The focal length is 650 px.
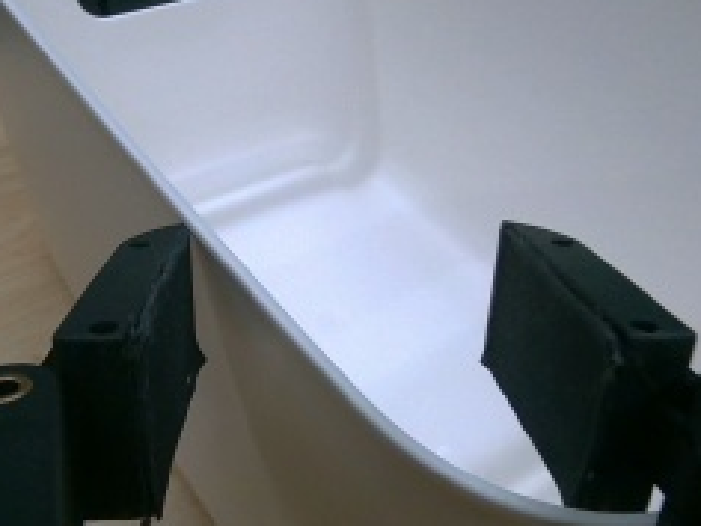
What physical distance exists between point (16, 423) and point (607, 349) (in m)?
0.068

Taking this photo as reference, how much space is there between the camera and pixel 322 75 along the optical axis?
338mm

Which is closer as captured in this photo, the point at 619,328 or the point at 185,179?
the point at 619,328

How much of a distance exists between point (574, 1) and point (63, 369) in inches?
10.06

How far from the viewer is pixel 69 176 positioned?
0.586 feet

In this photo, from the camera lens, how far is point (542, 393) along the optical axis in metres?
0.097

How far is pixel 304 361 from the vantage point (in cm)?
9.0

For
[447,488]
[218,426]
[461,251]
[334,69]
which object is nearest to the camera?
[447,488]

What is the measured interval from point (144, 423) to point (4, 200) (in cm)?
27.1

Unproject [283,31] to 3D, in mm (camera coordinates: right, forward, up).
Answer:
(-34, 323, 114)

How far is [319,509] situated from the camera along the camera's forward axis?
111 mm

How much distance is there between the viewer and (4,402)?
0.066m

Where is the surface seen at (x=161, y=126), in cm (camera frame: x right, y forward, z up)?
(-9.1, 30.7, 6.6)

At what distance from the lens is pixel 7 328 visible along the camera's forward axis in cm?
24.9

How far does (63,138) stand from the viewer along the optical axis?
168 millimetres

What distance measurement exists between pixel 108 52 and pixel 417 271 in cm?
17.1

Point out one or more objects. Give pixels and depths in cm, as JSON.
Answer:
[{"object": "bin wall", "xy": [625, 123], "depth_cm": 26.3}]

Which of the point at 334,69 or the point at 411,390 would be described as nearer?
the point at 411,390
